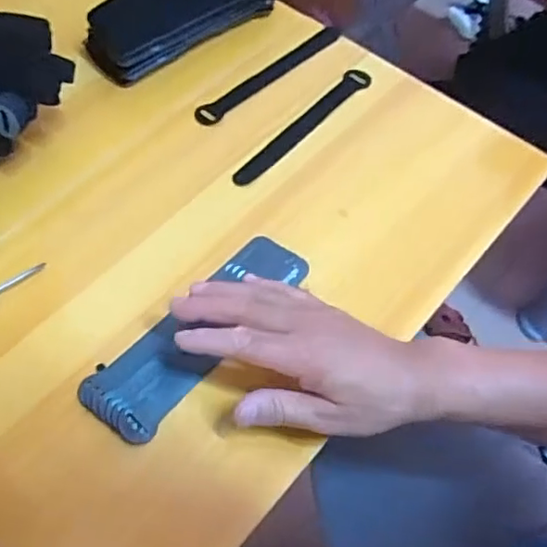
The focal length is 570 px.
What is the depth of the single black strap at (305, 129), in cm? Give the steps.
Edge pixels: (233, 182), (365, 72)
Actual size ≈ 16.3 cm
Size in the image = √((365 - 233)² + (182 - 72)²) = 172 px
Depth = focal length · actual size / size in the image = 570 · 16.3 / 172 = 54.0 cm
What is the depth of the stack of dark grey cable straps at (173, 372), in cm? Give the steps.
Edge pixels: (279, 243), (106, 426)
Actual size ≈ 19.2 cm
Size in the image = √((279 - 106)² + (426 - 243)²) = 252 px
Depth = focal length · actual size / size in the image = 570 · 19.2 / 252 = 43.4 cm
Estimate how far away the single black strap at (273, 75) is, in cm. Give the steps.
Edge pixels: (197, 122), (340, 32)
Actual size ≈ 16.8 cm
Size in the image = √((340 - 197)² + (122 - 32)²) = 169 px
Depth = focal length · actual size / size in the image = 570 · 16.8 / 169 = 56.7 cm
